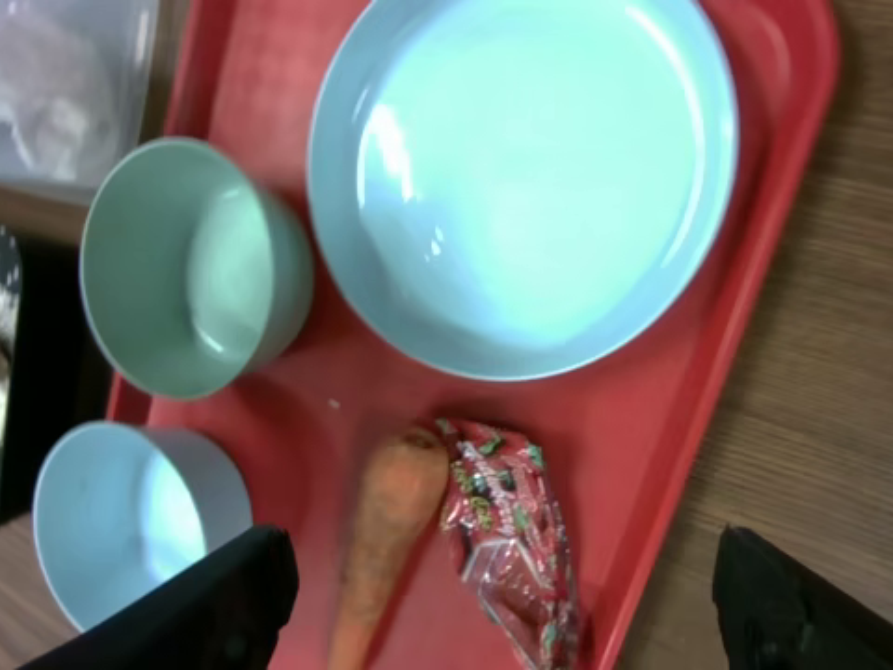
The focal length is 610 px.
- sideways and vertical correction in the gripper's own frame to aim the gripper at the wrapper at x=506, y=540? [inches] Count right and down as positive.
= 0.1, 4.8
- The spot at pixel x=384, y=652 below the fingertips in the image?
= Yes.
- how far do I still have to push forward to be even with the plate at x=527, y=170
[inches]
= 7.8
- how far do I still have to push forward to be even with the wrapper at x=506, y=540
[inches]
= 5.2
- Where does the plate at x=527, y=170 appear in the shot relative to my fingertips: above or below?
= Above.
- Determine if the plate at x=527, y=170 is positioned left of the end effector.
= No.
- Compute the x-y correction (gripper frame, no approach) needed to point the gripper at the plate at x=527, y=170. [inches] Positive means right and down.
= 0.4, -1.0
